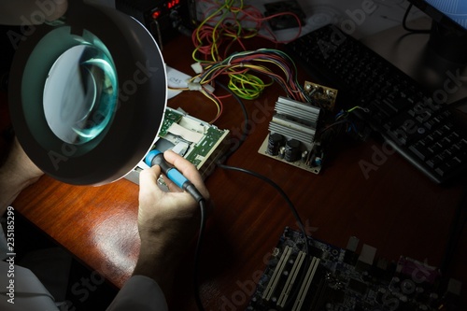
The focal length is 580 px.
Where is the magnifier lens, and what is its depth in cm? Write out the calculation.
Pixel: (80, 94)
Opposite edges: (72, 143), (89, 44)
Size in pixels = sqrt((89 - 72)^2 + (143 - 44)^2) = 100 px
True size: about 11.8 cm
Distance = focal length * true size / size in pixels = 580 * 11.8 / 100 = 68.4 cm
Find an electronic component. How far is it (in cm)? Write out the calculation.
Pixel: (344, 280)
Opposite edges: (263, 273), (458, 288)
Size in pixels = sqrt((458 - 263)^2 + (288 - 273)^2) = 196 px
True size: about 25.7 cm
Distance = focal length * true size / size in pixels = 580 * 25.7 / 196 = 76.1 cm
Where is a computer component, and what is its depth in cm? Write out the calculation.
Pixel: (189, 142)
Opposite edges: (125, 176), (227, 138)
Size in pixels = sqrt((227 - 125)^2 + (176 - 138)^2) = 109 px
True size: about 16.9 cm
Distance = focal length * true size / size in pixels = 580 * 16.9 / 109 = 89.9 cm
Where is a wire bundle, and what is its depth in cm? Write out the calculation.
Pixel: (248, 76)
Opposite edges: (188, 81), (296, 73)
Size in pixels = sqrt((296 - 188)^2 + (81 - 73)^2) = 108 px
True size: about 19.0 cm
Distance = focal length * true size / size in pixels = 580 * 19.0 / 108 = 102.0 cm
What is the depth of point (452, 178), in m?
0.85
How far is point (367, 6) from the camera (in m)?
1.15
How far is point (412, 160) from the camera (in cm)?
87.6
